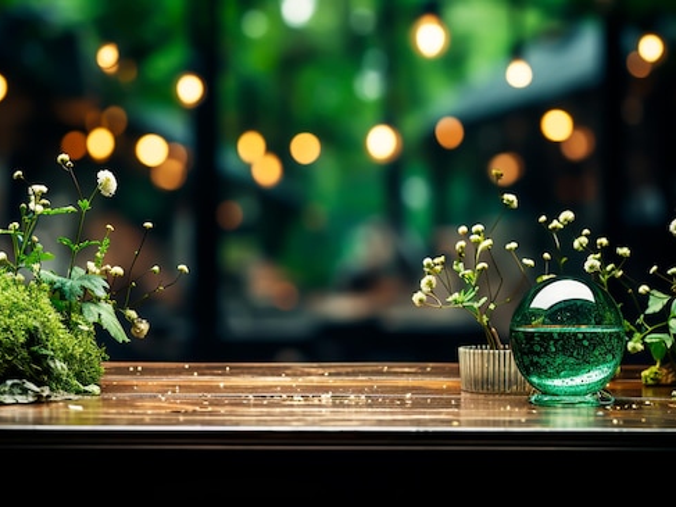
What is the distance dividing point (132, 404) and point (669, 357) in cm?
130

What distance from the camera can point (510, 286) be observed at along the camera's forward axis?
181 inches

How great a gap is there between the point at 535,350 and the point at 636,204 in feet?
8.97

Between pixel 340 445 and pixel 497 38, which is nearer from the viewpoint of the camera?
pixel 340 445

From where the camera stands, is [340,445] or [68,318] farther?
[68,318]

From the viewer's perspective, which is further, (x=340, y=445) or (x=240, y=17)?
(x=240, y=17)

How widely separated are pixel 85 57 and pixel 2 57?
14.6 inches

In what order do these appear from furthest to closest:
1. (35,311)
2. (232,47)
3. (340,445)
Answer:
(232,47) → (35,311) → (340,445)

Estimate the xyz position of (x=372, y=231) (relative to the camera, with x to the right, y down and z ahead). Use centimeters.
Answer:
(15, -10, 467)

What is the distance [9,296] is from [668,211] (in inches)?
127

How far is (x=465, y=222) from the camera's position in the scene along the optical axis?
472 cm

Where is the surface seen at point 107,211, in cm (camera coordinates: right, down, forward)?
(-100, -18, 466)

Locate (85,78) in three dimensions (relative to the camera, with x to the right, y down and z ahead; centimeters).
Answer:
(-110, -76, 464)

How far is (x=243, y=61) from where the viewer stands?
463cm

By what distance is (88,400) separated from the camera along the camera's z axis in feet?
7.24

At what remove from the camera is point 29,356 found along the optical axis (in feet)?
7.32

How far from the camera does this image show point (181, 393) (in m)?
2.36

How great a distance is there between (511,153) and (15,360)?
116 inches

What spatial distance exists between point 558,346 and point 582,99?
2.77 m

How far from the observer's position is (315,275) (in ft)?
15.3

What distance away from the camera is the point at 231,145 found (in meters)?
4.64

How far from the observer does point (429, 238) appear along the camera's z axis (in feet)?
15.4

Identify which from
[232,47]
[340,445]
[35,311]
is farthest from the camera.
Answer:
[232,47]
